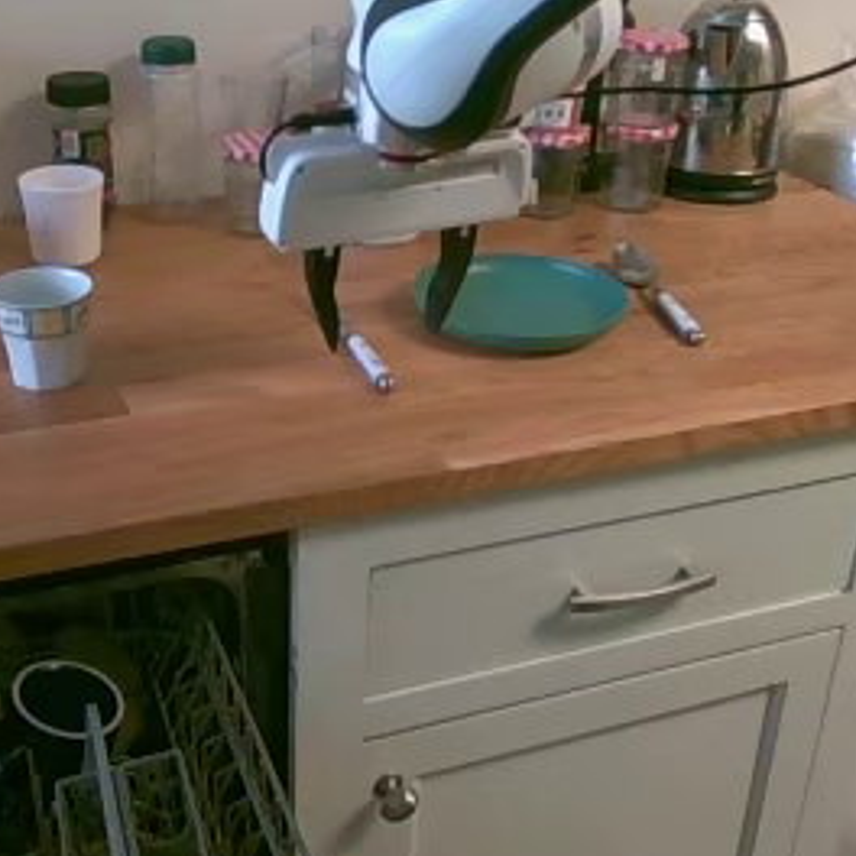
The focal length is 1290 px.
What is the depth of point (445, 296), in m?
0.971
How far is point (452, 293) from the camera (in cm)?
97.2
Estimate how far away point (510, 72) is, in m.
0.681
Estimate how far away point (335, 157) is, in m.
0.863
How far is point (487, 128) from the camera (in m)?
0.709
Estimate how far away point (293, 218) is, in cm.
87.8
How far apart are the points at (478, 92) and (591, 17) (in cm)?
10.8
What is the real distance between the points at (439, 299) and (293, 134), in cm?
19.5
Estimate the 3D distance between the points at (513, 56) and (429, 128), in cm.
6.4
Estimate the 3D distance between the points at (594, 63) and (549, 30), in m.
0.120
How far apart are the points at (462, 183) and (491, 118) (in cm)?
20.9
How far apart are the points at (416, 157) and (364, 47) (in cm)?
16.8
